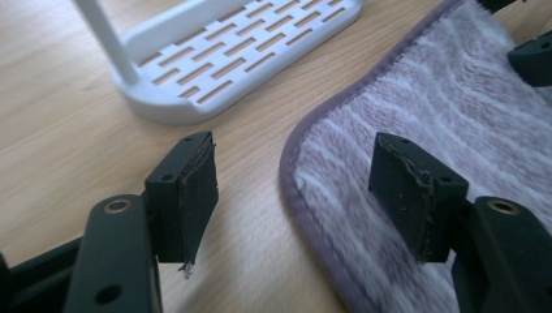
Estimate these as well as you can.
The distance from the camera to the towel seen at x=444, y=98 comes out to 5.0 inches.
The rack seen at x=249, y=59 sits 6.1 inches from the camera.
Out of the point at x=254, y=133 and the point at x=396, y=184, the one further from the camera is the point at x=254, y=133.
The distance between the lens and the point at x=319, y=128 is 4.7 inches.
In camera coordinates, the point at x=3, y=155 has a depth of 5.0 inches.
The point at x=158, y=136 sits 5.3 inches from the camera.
